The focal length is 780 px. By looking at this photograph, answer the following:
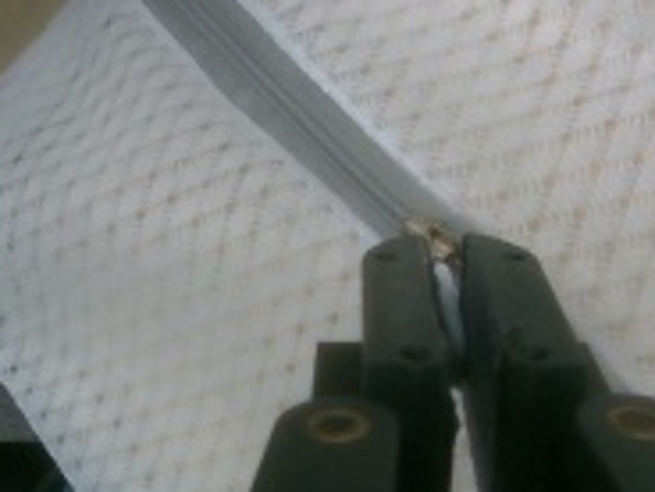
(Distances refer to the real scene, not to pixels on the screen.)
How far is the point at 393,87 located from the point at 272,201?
0.114ft

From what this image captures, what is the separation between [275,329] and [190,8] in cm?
7.5

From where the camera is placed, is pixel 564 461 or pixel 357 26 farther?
pixel 357 26

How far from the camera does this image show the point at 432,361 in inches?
3.01

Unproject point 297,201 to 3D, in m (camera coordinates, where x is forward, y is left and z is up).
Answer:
(0.162, 0.006, 0.009)

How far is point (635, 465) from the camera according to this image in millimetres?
62

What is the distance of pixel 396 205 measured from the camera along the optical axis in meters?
0.153

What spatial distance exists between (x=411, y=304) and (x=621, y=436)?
29 millimetres

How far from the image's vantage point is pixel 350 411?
72 millimetres

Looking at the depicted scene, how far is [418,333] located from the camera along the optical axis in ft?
0.267

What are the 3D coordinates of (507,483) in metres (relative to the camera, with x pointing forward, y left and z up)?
(0.075, -0.018, -0.023)

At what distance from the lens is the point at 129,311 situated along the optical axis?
175 mm

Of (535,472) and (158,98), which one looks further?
(158,98)

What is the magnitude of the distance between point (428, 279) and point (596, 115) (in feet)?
0.218

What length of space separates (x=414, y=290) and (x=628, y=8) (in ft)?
0.272

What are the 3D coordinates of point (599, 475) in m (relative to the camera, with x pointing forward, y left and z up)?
(0.063, -0.023, -0.019)

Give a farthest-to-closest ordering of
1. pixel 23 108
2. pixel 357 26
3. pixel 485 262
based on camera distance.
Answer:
pixel 23 108
pixel 357 26
pixel 485 262

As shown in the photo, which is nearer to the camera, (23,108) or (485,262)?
(485,262)

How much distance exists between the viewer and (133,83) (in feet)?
0.593

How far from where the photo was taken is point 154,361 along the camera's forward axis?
0.562 ft

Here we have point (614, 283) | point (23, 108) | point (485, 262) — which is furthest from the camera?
point (23, 108)

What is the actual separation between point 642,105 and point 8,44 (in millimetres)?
155

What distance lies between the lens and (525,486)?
0.075 metres
